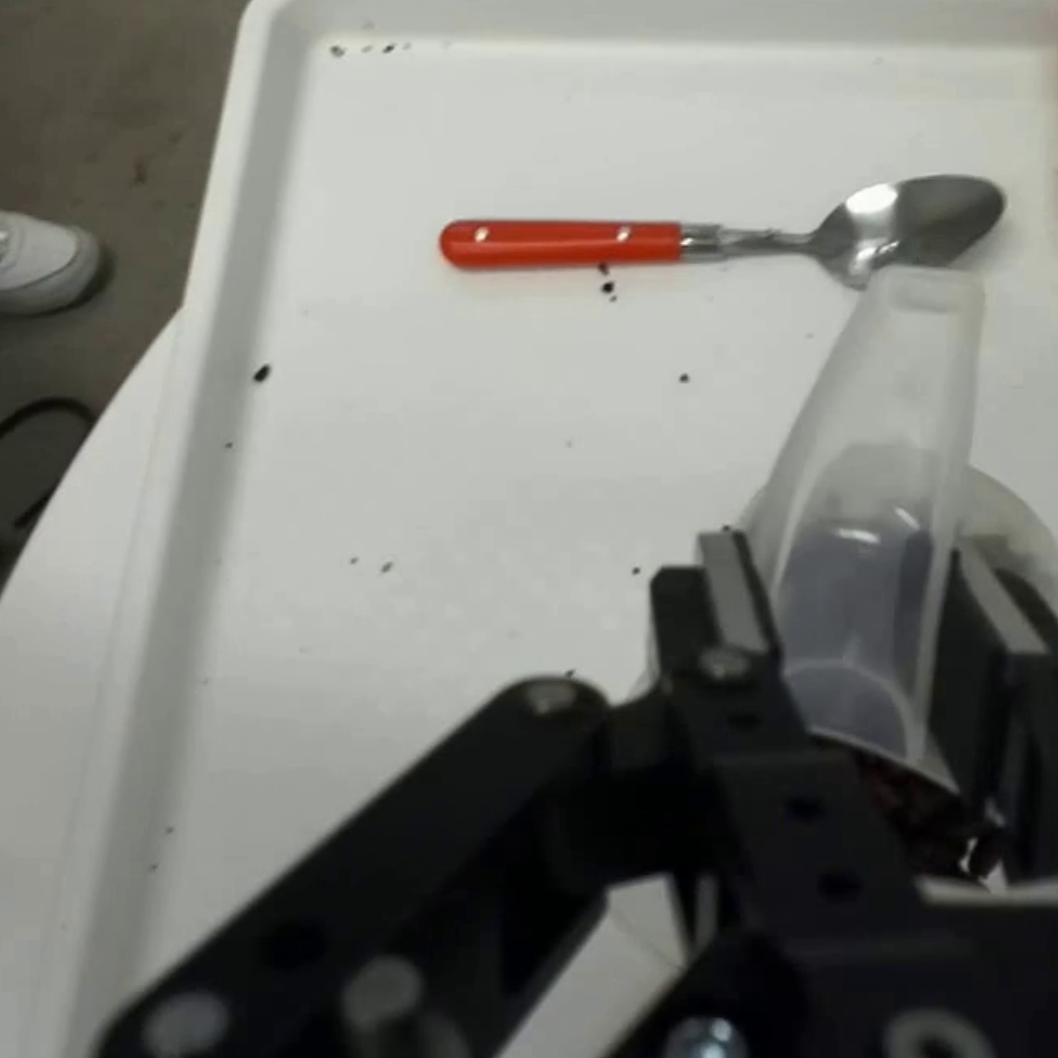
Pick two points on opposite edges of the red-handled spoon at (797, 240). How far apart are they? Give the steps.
Actual size ≈ 18.0 cm
Opposite edges: (478, 271), (997, 222)
Size in pixels = √((997 - 478)² + (271 - 222)²) = 521 px
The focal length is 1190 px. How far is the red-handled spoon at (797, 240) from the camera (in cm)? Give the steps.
Depth = focal length · actual size / size in pixels = 1190 · 18.0 / 521 = 41.1 cm
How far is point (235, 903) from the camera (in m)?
0.367
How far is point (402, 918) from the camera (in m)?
0.089
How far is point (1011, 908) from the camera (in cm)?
9.6
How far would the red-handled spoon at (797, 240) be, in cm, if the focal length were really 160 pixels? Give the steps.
Depth = focal length · actual size / size in pixels = 160 · 18.0 / 521 = 5.5 cm
